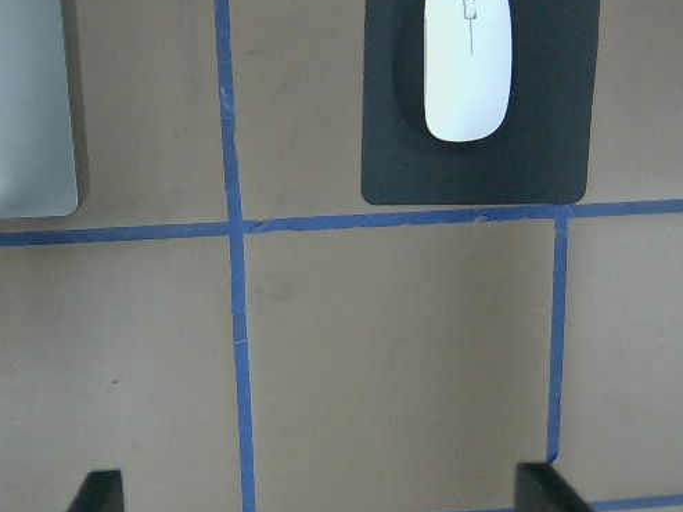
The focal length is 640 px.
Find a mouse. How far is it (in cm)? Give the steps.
Pixel: (468, 44)
Opposite edges: (424, 56), (511, 56)
Size in the image = 511 − 424 = 87 px
Physical size ≈ 5.9 cm
Distance from the camera = focal length × physical size ÷ size in the image = 640 × 5.9 ÷ 87 = 43.4 cm
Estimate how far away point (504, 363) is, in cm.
48.6
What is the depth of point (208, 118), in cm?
44.4
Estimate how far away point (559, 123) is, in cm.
45.7
